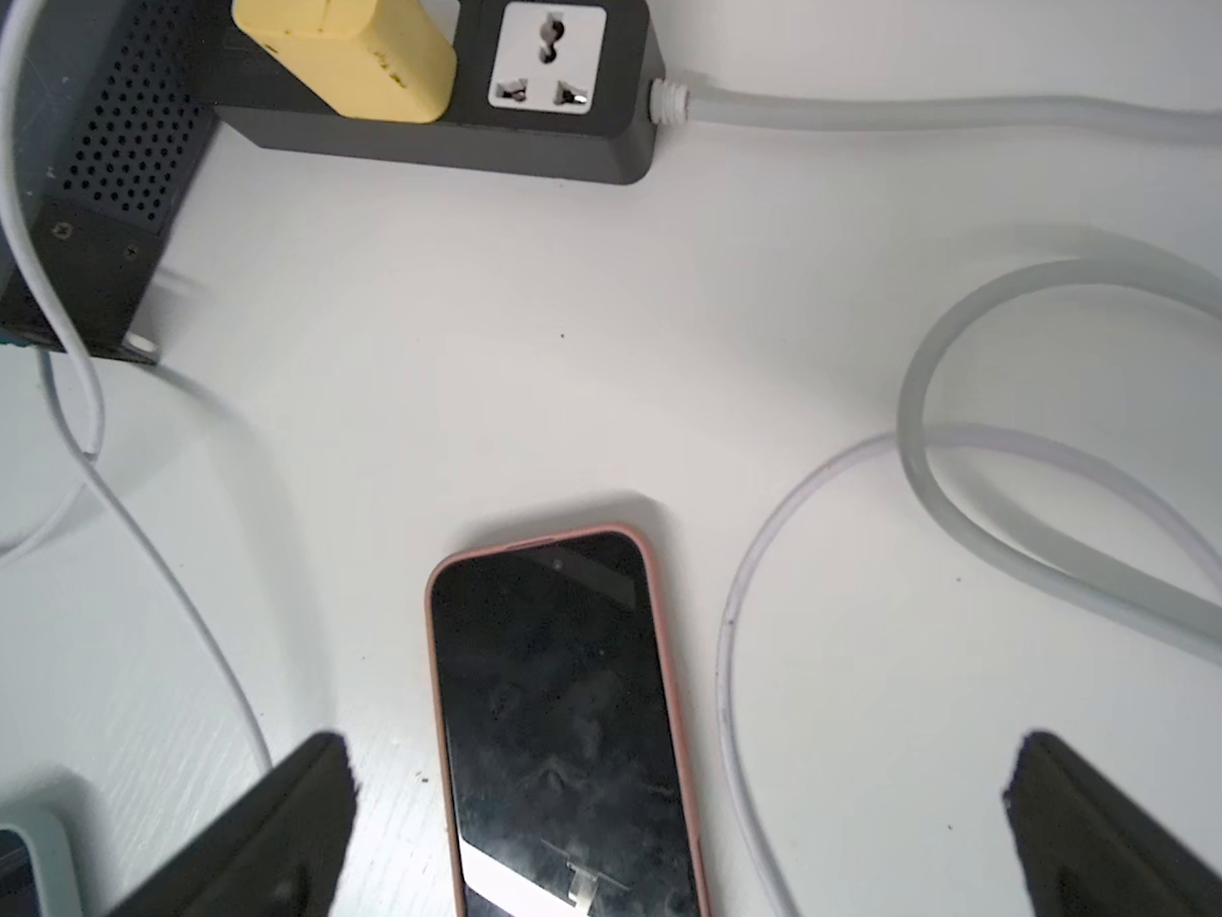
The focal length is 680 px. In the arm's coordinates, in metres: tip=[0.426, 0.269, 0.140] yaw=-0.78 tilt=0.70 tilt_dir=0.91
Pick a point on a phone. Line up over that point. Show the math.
Phone: at (563, 748)
Spot straight below the gripper: (720, 650)
Offset right in the picture ≈ -0.047 m
Offset up in the picture ≈ -0.027 m
Picture right, in the arm's axes = (cos(yaw), sin(yaw)) = (cos(-0.78), sin(-0.78)) = (0.711, -0.703)
Picture up, in the arm's axes = (-sin(yaw), cos(yaw)) = (0.703, 0.711)
Move = offset right * picture right + offset up * picture up = -0.047 * (0.711, -0.703) + (-0.027) * (0.703, 0.711) = (-0.052, 0.014) m
Goal = tip + move = (0.426, 0.269) + (-0.052, 0.014) = (0.374, 0.283) m
Length of the move = sqrt((-0.052)^2 + 0.014^2) = 0.054 m
Lined up before moving (within 0.02 m)? 0.054 >= 0.02, so no
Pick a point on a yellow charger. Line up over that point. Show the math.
Yellow charger: at (355, 40)
Spot straight below the gripper: (720, 650)
Offset right in the picture ≈ -0.091 m
Offset up in the picture ≈ 0.149 m
Picture right, in the arm's axes = (cos(yaw), sin(yaw)) = (cos(-0.78), sin(-0.78)) = (0.711, -0.703)
Picture up, in the arm's axes = (-sin(yaw), cos(yaw)) = (0.703, 0.711)
Move = offset right * picture right + offset up * picture up = -0.091 * (0.711, -0.703) + 0.149 * (0.703, 0.711) = (0.040, 0.170) m
Goal = tip + move = (0.426, 0.269) + (0.040, 0.170) = (0.466, 0.439) m
Length of the move = sqrt(0.040^2 + 0.170^2) = 0.175 m
Lined up before moving (within 0.02 m)? 0.175 >= 0.02, so no
